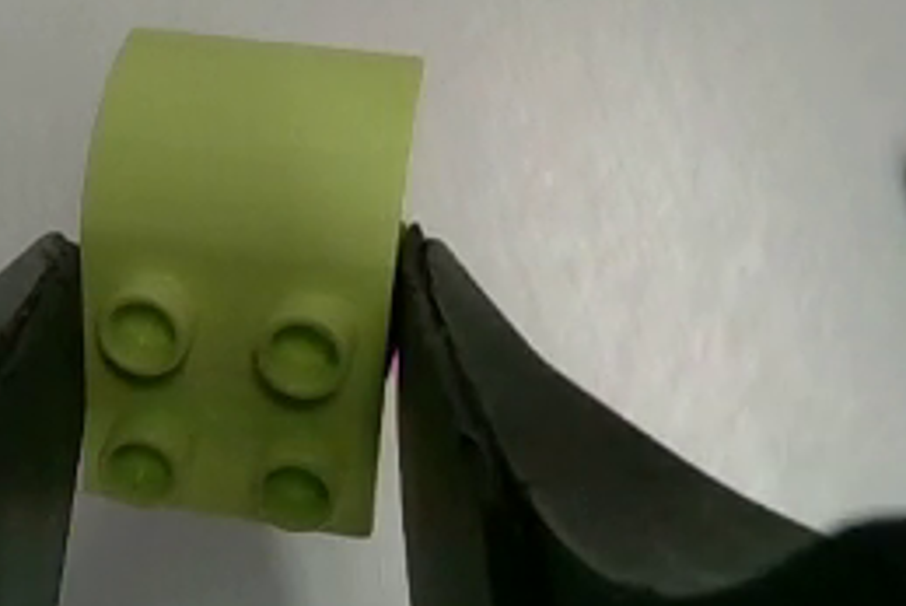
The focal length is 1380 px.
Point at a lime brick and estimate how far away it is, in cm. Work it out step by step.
Position in the image: (246, 274)
Edges: (210, 512), (263, 42)
Size in pixels = √((263 - 210)² + (512 - 42)²) = 473 px
True size ≈ 5.0 cm
Depth = focal length · true size / size in pixels = 1380 · 5.0 / 473 = 14.6 cm
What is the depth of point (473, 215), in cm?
30.0
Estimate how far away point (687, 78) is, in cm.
30.2
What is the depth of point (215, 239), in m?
0.13
